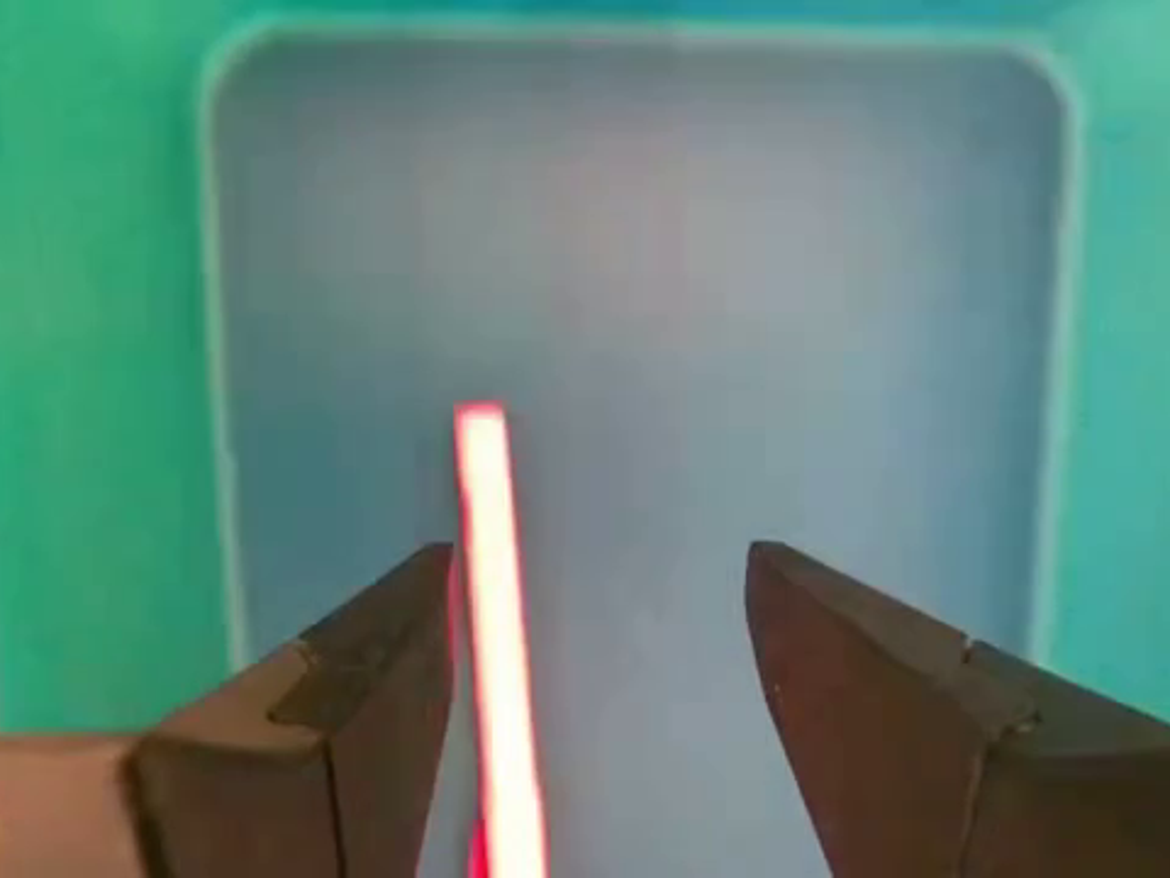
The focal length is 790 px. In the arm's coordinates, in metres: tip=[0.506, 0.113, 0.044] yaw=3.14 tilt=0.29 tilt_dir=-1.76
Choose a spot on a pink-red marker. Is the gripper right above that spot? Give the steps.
Pink-red marker: at (481, 562)
Where the gripper would land: (578, 529)
Error right in the image ≈ -0.019 m
Error up in the image ≈ -0.005 m
Image right, in the arm's axes = (cos(yaw), sin(yaw)) = (cos(3.14), sin(3.14)) = (-1.000, 0.002)
Image up, in the arm's axes = (-sin(yaw), cos(yaw)) = (-0.002, -1.000)
Move = error right × image right + error up × image up = -0.019 × (-1.000, 0.002) + (-0.005) × (-0.002, -1.000) = (0.019, 0.005) m
New position = tip + move = (0.506, 0.113) + (0.019, 0.005) = (0.525, 0.118) m
Length of the move = √(0.019² + 0.005²) = 0.01965 m
Lined up (within 0.02 m)? 0.01965 < 0.02, so yes
